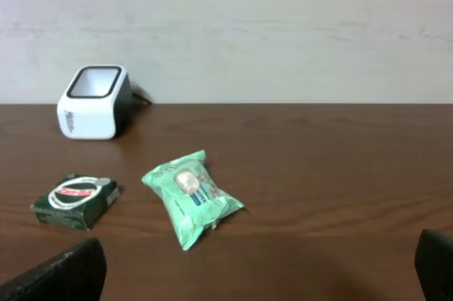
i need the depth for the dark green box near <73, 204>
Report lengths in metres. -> 0.319
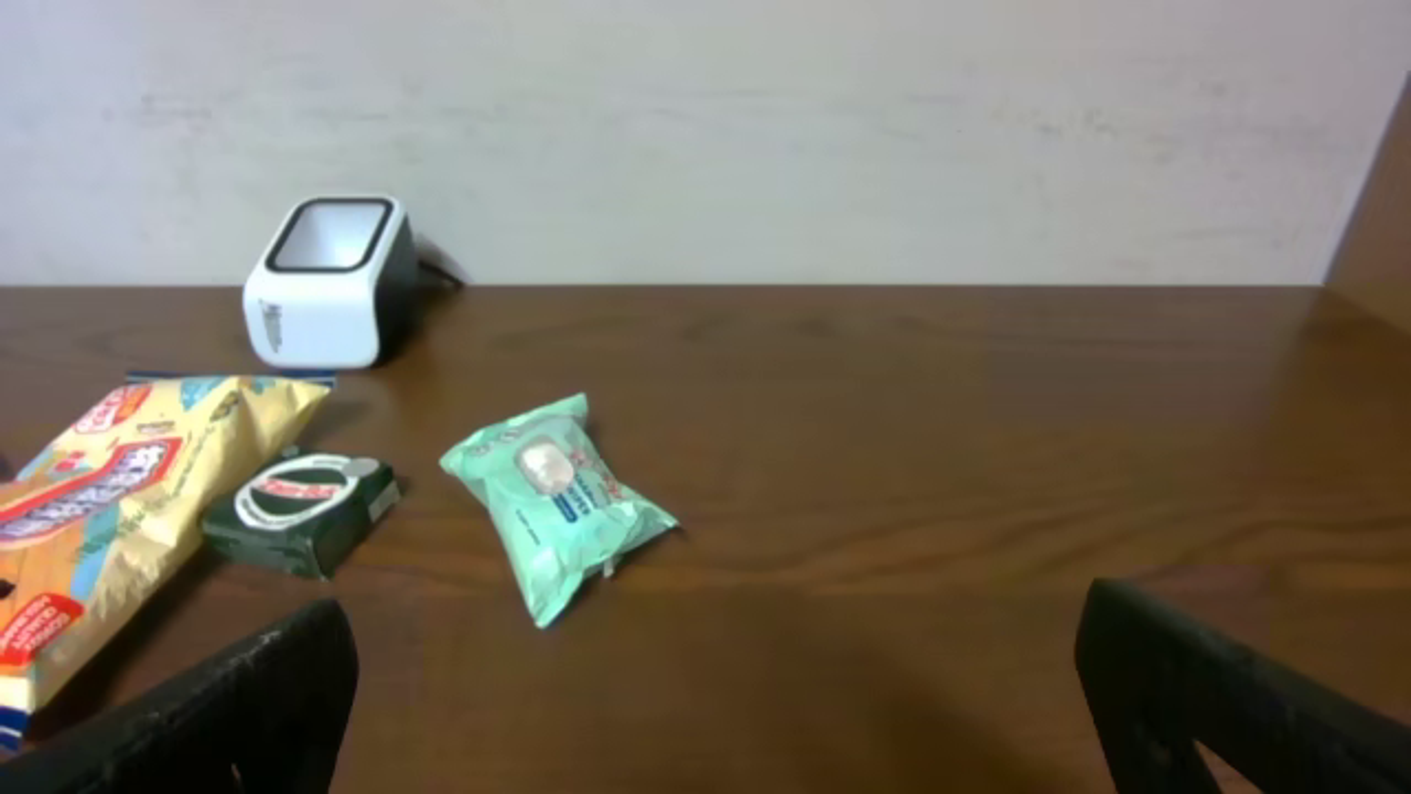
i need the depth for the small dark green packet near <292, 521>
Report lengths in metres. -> 0.318
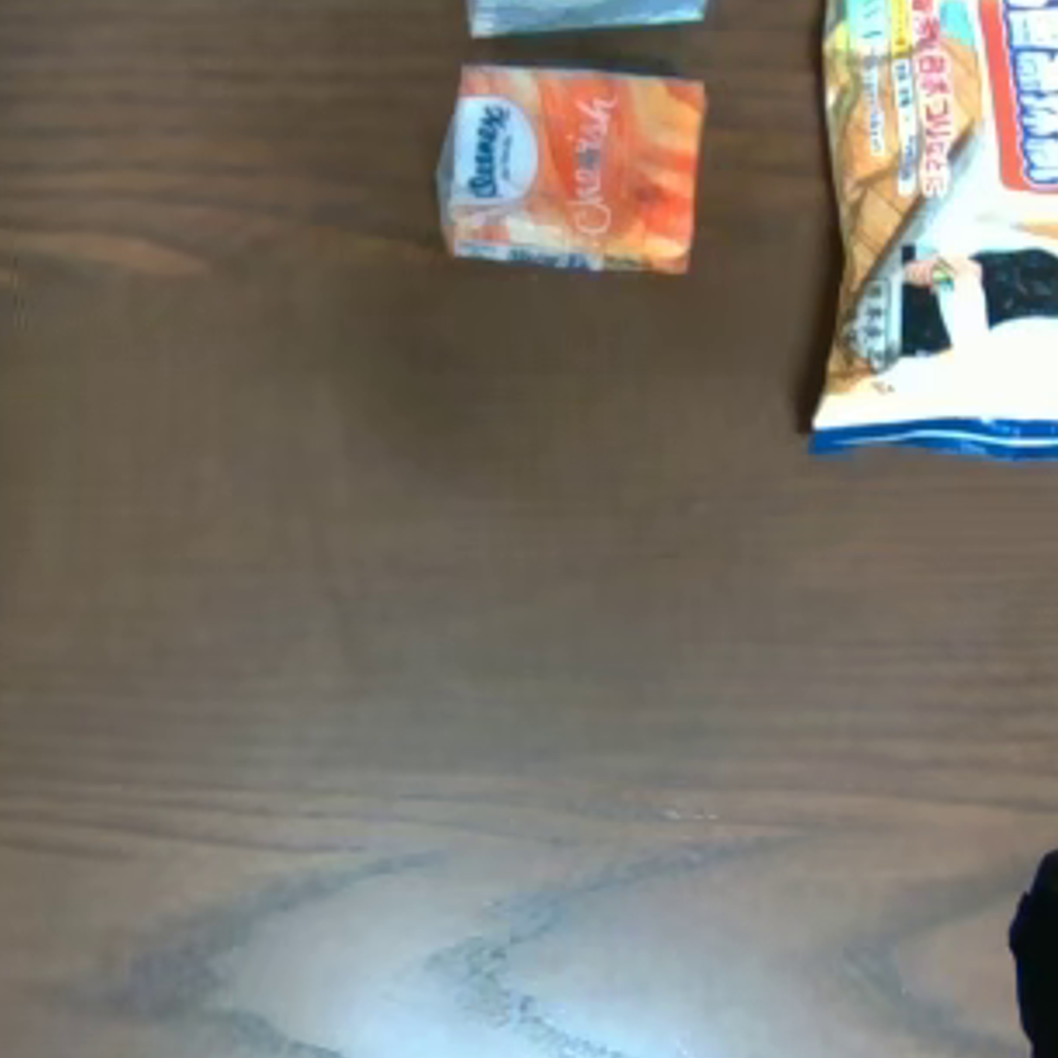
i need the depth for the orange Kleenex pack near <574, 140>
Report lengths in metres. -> 0.325
